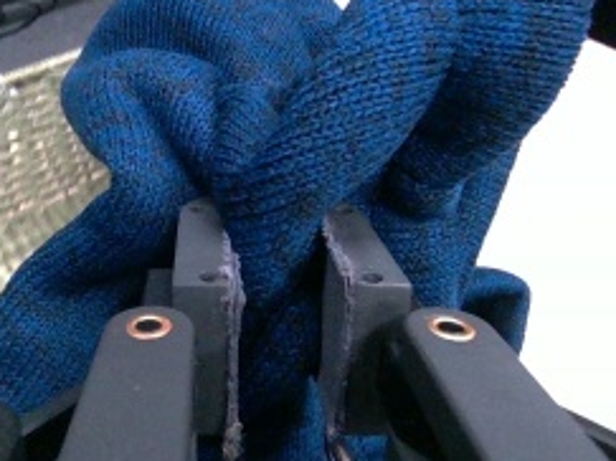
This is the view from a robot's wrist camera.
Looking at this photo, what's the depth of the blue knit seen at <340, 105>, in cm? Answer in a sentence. The blue knit seen at <340, 105> appears at a camera distance of 8.3 cm.
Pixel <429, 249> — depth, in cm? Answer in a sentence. Pixel <429, 249> is at a depth of 11.0 cm.
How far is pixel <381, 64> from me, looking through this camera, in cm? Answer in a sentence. Pixel <381, 64> has a depth from the camera of 8.2 cm.
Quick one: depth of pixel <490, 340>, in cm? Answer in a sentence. The distance from the camera to pixel <490, 340> comes out to 7.4 cm.
